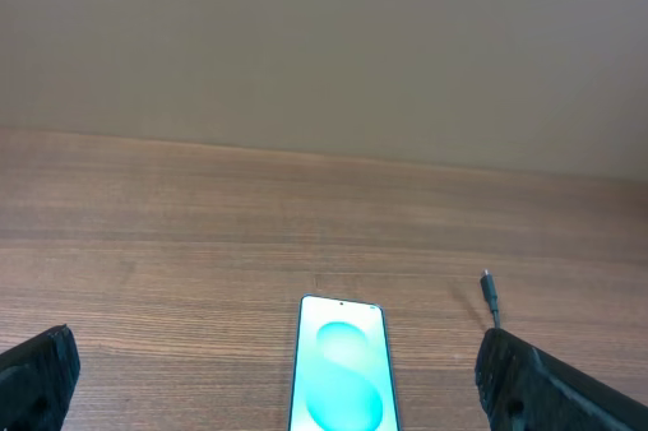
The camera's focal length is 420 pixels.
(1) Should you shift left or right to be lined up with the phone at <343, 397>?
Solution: Right.
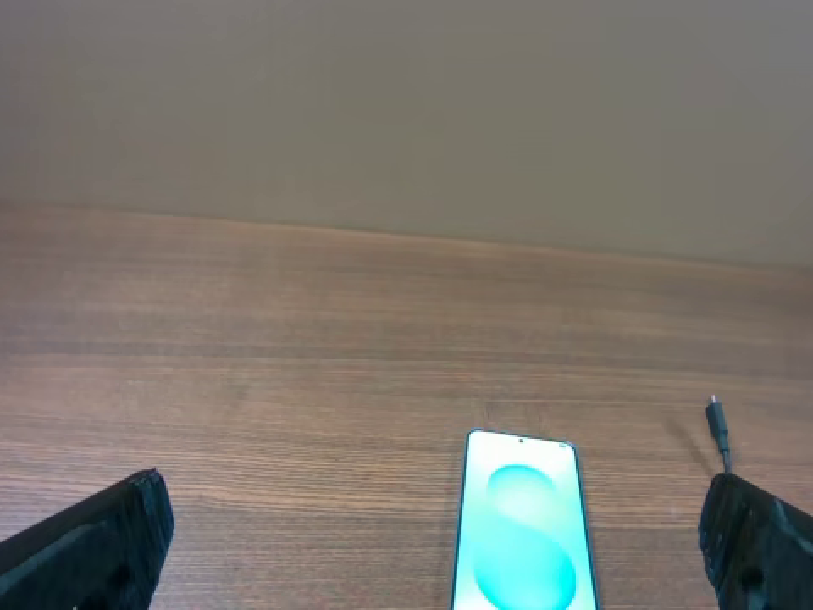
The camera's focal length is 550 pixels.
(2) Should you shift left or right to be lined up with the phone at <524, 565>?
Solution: Right.
